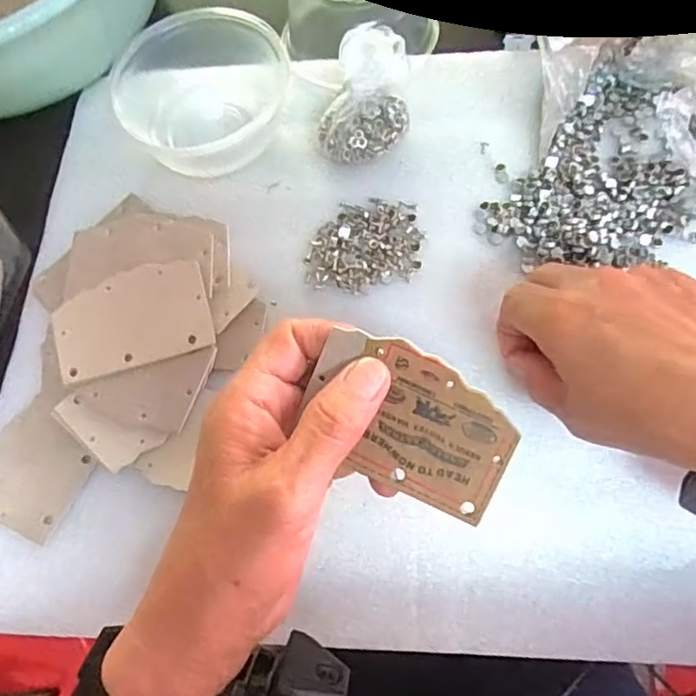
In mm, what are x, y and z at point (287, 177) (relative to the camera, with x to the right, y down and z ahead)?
(-40, -112, 391)

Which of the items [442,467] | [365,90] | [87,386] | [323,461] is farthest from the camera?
[365,90]

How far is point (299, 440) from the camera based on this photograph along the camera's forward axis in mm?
210

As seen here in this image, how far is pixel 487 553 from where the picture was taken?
0.293 metres

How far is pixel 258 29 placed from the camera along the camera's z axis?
374 mm

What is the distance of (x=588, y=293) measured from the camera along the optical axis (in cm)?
24.9

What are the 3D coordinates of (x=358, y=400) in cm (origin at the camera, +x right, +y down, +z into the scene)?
(0.4, 2.0, 22.2)

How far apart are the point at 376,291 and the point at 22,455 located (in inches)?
8.52

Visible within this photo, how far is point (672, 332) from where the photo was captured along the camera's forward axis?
22.6 centimetres

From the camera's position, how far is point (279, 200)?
384mm

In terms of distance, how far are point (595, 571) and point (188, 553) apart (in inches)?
7.61

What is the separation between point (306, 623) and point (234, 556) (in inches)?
4.16

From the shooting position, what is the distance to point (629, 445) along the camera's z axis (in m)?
0.235

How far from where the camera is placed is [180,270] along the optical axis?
0.335m

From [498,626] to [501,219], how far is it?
8.74 inches

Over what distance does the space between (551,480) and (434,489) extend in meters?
0.093

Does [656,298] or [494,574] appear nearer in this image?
[656,298]

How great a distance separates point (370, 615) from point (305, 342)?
142 mm

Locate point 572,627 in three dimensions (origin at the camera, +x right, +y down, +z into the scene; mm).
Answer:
(105, 130, 277)

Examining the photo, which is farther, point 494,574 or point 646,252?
point 646,252

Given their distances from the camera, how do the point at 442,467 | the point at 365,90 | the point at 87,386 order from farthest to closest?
the point at 365,90, the point at 87,386, the point at 442,467

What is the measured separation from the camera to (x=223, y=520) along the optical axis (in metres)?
0.205
